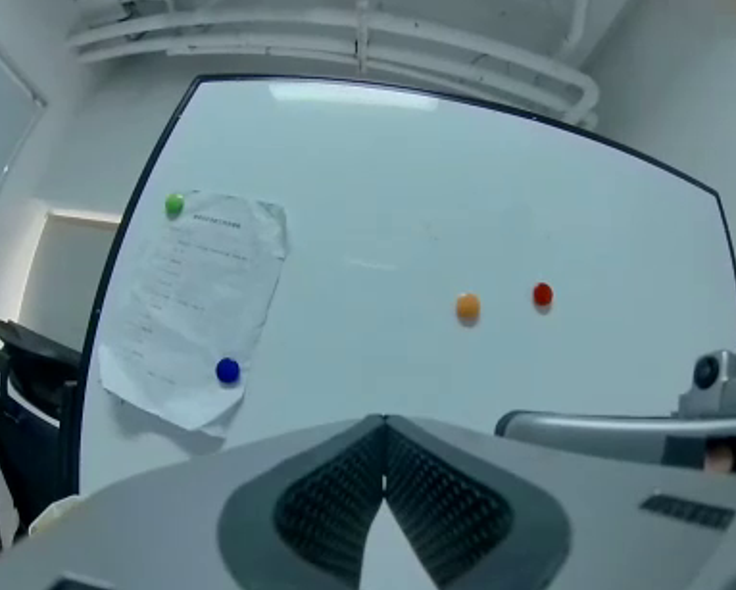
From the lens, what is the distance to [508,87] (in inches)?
49.79

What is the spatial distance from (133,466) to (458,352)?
1.458 ft

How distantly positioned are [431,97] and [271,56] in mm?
1675

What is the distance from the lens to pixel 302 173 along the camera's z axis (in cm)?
37.7

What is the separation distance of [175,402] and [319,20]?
1661mm

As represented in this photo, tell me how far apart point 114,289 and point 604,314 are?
69.3 centimetres

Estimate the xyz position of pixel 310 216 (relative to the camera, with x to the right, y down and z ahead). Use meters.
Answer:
(-0.076, -0.102, 0.365)

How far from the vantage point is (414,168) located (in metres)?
0.382

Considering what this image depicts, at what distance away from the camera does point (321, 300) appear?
1.127 feet

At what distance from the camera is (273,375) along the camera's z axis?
0.325 m

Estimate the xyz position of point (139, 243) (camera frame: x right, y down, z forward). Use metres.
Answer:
(-0.329, -0.069, 0.352)

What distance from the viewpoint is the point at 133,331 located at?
1.074 ft

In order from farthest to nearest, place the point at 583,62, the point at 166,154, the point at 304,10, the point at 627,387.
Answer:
1. the point at 583,62
2. the point at 304,10
3. the point at 166,154
4. the point at 627,387

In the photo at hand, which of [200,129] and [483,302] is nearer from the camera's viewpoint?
[483,302]

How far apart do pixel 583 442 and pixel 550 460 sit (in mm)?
36

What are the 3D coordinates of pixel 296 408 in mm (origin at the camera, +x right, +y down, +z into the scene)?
(-81, 130, 318)

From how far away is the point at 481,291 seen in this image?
0.348m

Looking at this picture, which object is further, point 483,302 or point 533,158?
point 533,158

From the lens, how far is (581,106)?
1200 millimetres

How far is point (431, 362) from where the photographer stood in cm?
33.1

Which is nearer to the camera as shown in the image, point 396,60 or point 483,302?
point 483,302

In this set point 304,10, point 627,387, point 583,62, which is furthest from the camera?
point 583,62

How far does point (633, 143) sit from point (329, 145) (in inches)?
73.64
